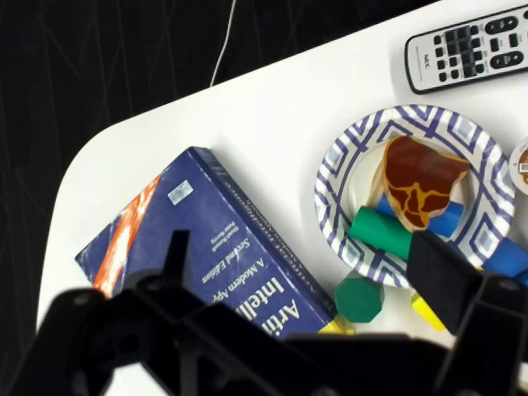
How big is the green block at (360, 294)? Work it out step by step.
Real size ≈ 4.1 cm
Edge pixels: (348, 321), (368, 279)
Size in the image = √((368 - 348)² + (321 - 279)²) = 47 px
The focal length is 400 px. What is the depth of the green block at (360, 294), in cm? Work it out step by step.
Distance = focal length × real size / size in the image = 400 × 4.1 / 47 = 34.9 cm
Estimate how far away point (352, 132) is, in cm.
35.1
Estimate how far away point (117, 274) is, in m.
0.439
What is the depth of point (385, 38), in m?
0.366
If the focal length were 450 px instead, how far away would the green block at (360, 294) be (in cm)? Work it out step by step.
Distance = focal length × real size / size in the image = 450 × 4.1 / 47 = 39.3 cm
